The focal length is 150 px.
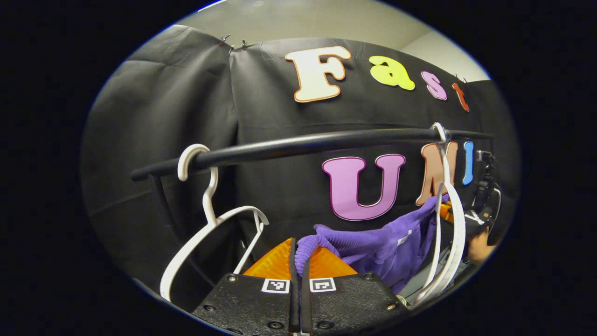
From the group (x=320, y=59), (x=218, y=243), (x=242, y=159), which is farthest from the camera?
(x=320, y=59)

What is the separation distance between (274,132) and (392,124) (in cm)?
43.3

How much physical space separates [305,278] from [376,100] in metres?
0.61

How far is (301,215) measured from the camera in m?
0.50

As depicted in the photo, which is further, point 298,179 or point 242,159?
point 298,179

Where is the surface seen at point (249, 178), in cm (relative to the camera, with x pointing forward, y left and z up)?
(50.7, 17.2, -3.5)

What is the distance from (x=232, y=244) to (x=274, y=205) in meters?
0.23

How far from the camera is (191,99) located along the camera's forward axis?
0.30m

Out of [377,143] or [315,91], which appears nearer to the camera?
[377,143]

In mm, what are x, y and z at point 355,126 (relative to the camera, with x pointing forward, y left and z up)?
(466, -194, 169)

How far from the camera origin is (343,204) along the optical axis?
1.608 ft

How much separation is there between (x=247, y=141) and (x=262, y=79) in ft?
0.99

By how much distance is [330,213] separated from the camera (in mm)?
498

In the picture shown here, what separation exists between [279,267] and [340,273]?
0.138 ft

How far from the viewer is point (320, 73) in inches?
17.90

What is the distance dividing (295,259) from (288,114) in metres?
0.49

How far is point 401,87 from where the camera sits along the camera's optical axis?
42.8 cm

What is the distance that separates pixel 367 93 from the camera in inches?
17.74

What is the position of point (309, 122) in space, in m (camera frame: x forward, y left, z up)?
(0.481, -0.037, 0.183)

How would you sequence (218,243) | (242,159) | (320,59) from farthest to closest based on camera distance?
(320,59) > (218,243) > (242,159)

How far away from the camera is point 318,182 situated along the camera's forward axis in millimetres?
492

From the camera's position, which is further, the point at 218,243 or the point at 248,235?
the point at 248,235

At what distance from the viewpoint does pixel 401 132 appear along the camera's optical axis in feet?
0.39
